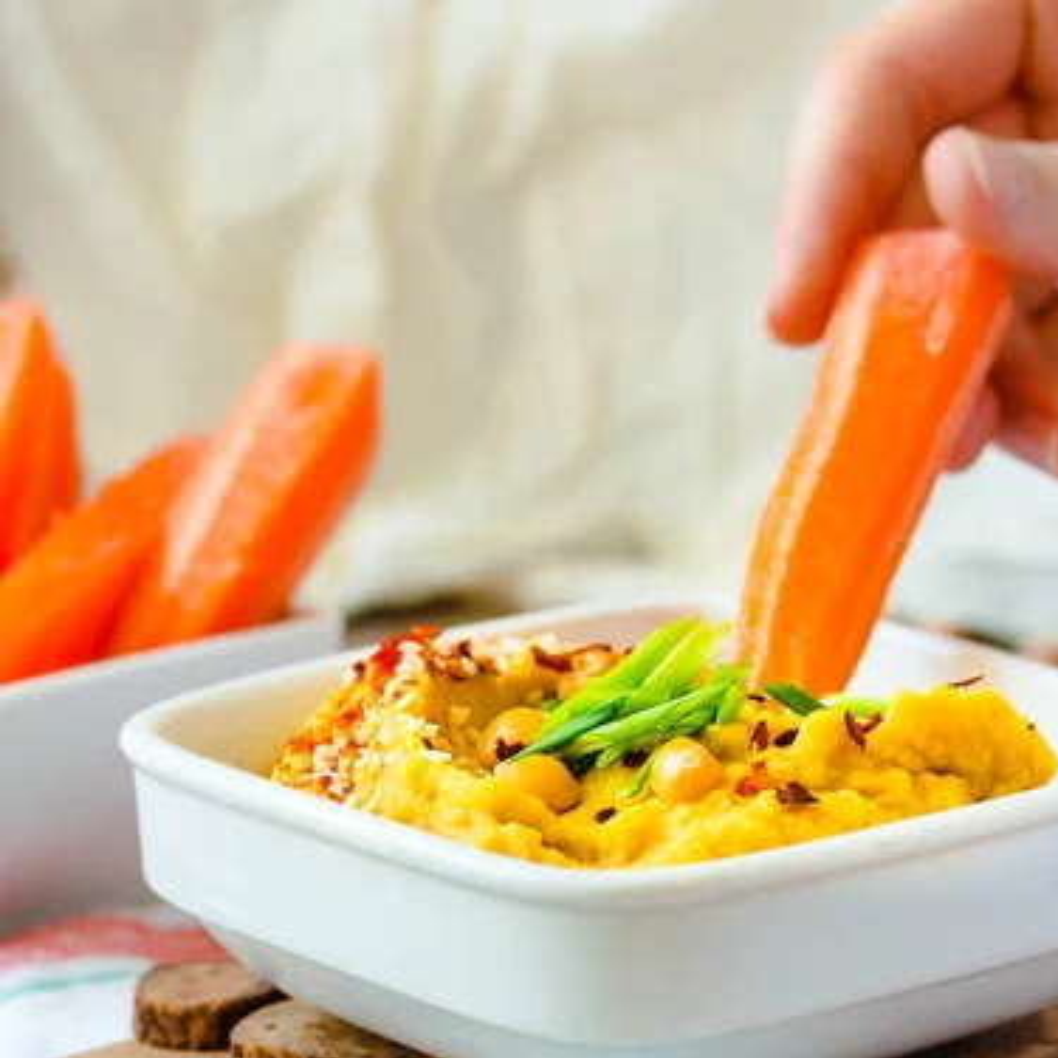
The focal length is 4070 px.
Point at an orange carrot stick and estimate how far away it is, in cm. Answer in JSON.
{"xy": [870, 452], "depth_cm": 54.1}
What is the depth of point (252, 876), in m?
0.49
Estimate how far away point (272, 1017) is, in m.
0.51
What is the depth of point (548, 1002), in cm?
45.8
